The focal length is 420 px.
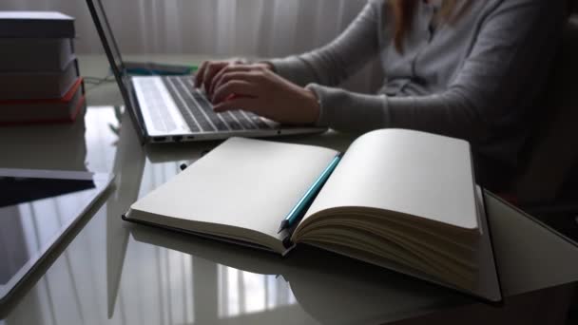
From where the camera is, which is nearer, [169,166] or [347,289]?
[347,289]

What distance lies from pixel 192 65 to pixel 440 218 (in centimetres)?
95

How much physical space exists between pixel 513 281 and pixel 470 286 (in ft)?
0.19

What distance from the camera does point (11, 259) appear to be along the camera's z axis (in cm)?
34

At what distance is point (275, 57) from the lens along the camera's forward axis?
163cm

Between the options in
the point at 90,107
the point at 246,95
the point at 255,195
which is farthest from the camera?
the point at 90,107

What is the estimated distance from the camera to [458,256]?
0.32 meters

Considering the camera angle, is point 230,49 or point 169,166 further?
point 230,49

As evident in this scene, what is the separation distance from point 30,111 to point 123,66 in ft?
0.66

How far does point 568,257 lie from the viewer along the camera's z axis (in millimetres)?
389

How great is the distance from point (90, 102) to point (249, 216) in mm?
580

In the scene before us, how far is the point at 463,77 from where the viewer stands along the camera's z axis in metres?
0.74

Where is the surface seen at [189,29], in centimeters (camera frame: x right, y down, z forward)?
(-34, -46, 147)

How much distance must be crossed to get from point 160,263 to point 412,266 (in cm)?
21

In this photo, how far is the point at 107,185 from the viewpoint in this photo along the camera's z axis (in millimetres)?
478

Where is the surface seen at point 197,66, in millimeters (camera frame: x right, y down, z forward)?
(-239, -249, 1108)

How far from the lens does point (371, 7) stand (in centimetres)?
116

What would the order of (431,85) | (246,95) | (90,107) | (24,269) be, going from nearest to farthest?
1. (24,269)
2. (246,95)
3. (90,107)
4. (431,85)

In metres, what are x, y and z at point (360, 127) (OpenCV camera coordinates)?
(0.11, -0.06, 0.68)

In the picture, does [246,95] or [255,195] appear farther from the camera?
[246,95]

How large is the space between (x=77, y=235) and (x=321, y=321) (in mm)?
240

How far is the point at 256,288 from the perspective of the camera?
13.1 inches

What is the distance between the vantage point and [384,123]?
2.25ft
